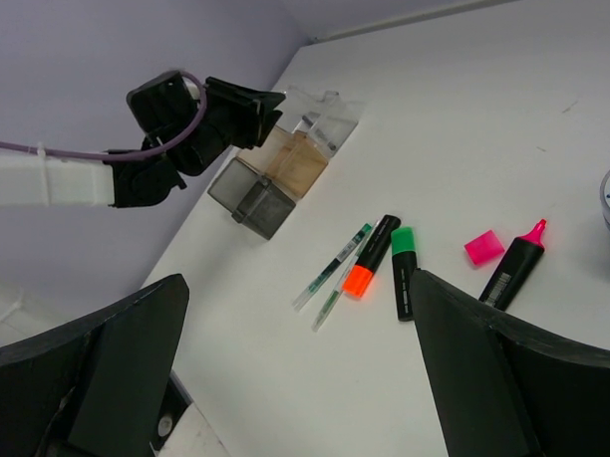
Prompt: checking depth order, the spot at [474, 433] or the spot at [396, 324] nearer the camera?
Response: the spot at [474, 433]

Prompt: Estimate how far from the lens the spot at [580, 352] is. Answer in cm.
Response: 7 cm

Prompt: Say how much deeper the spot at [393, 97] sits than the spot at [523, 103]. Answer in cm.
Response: 16 cm

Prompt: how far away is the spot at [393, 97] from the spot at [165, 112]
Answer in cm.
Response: 33 cm

